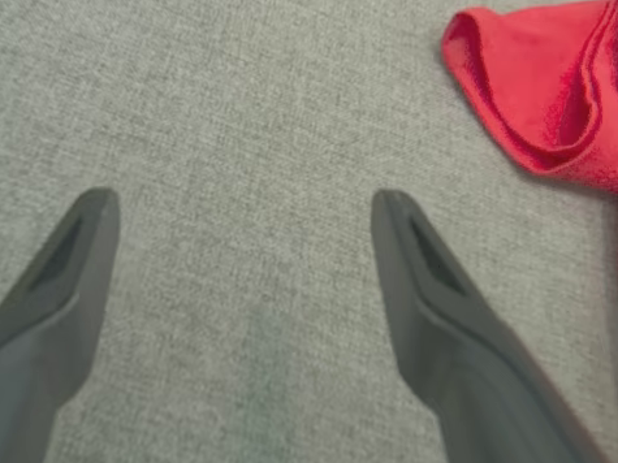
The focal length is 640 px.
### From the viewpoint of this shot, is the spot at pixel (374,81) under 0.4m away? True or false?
true

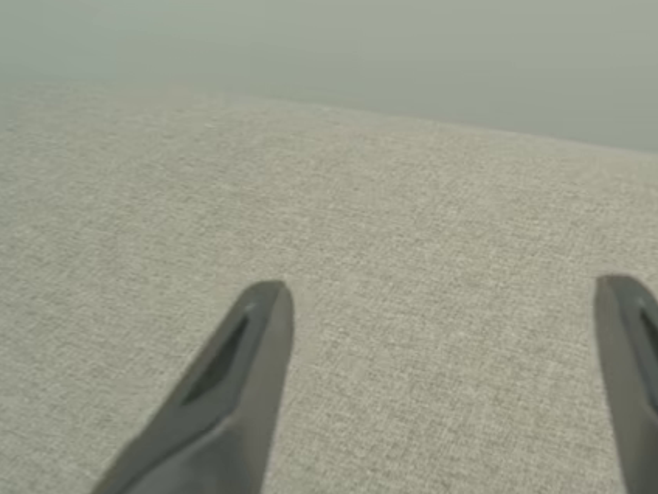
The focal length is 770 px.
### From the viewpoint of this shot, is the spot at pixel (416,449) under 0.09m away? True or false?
false

